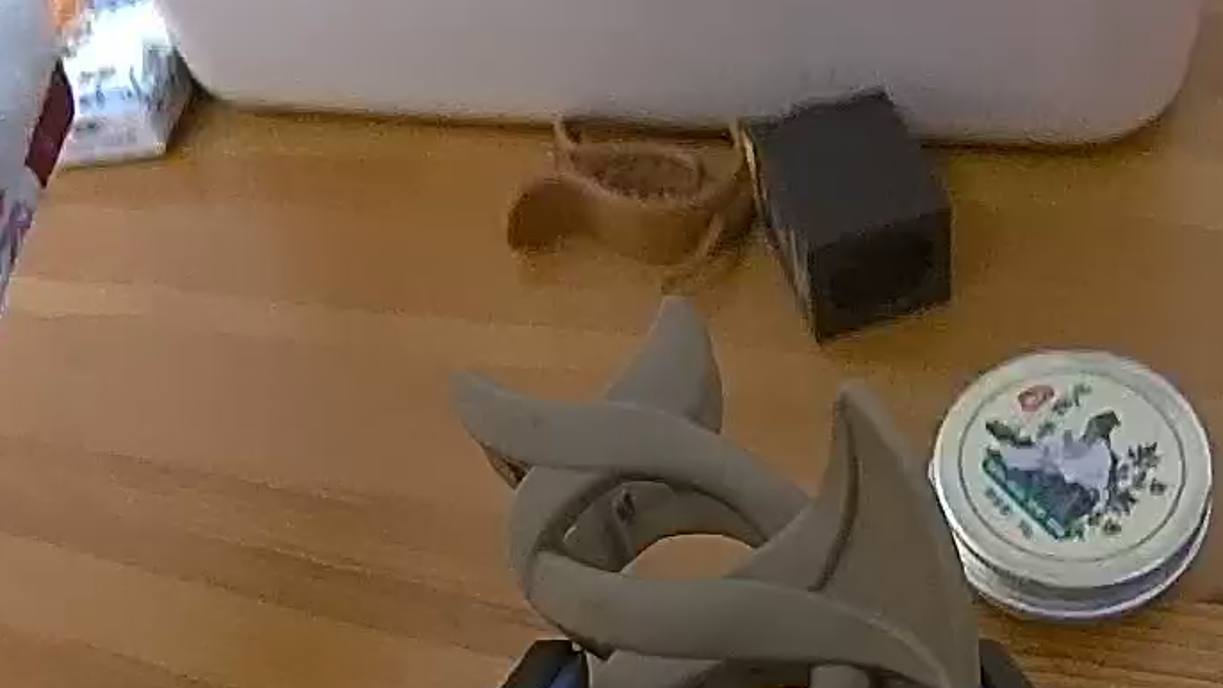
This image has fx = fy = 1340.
If the camera turned toward the small dark block at (853, 205) and badly overshot, from which edge of the view would the small dark block at (853, 205) leave, left or right? Return JSON. -> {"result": "left"}
Which way must the camera pan, right or left, for the small dark block at (853, 205) to arrive at the middle of the frame? Return JSON. -> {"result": "right"}
